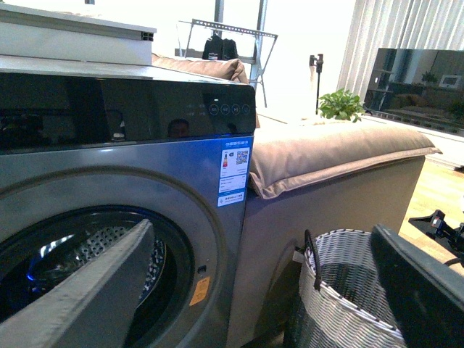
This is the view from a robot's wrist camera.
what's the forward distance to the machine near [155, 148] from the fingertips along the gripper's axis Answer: 303 mm more.
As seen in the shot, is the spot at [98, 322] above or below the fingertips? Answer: In the shot, the spot at [98, 322] is below the fingertips.
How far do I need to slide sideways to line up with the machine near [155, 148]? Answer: Just about 120 mm left.
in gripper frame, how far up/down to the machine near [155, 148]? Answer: Shift 105 mm down.
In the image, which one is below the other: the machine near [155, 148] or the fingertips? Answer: The fingertips appear below the machine near [155, 148] in the image.
